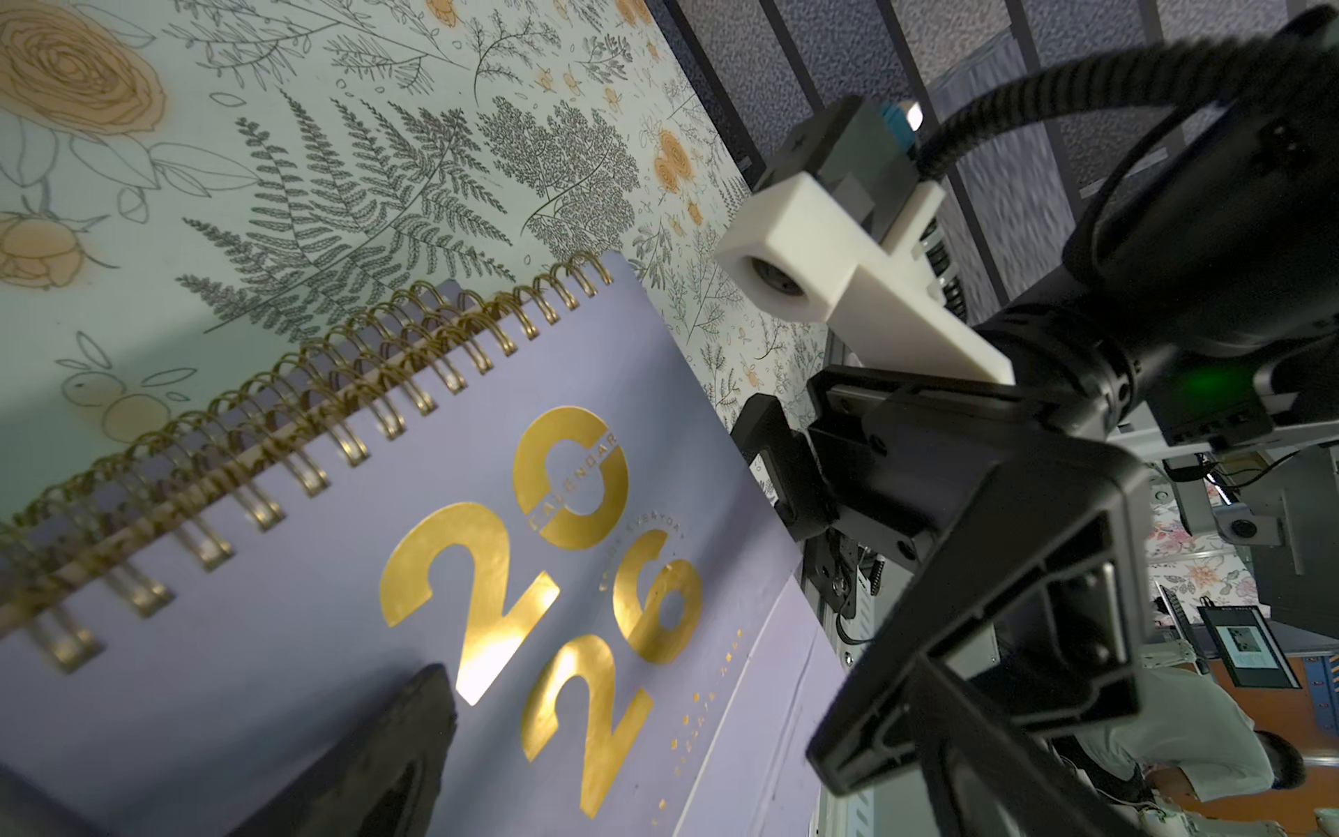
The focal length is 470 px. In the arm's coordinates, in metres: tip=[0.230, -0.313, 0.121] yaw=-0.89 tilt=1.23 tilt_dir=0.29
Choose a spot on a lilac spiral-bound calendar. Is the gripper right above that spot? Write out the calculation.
Lilac spiral-bound calendar: pixel (349, 594)
Where the gripper would land: (568, 694)
Offset right in the image ≈ -0.053 m
Offset up in the image ≈ 0.012 m
Image right, in the arm's axes = (cos(yaw), sin(yaw)) = (cos(-0.89), sin(-0.89)) = (0.629, -0.777)
Image up, in the arm's axes = (-sin(yaw), cos(yaw)) = (0.777, 0.629)
Move = offset right * image right + offset up * image up = -0.053 * (0.629, -0.777) + 0.012 * (0.777, 0.629) = (-0.024, 0.049) m
Goal = tip + move = (0.230, -0.313) + (-0.024, 0.049) = (0.206, -0.264) m
Length of the move = sqrt((-0.024)^2 + 0.049^2) = 0.055 m
Lined up (within 0.02 m)? 0.055 >= 0.02, so no
